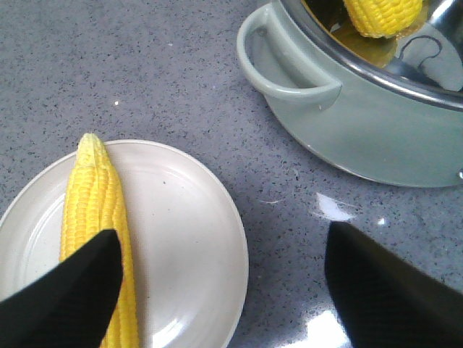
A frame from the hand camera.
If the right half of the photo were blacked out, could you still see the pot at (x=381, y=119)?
no
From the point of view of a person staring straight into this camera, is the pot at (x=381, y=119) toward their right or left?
left
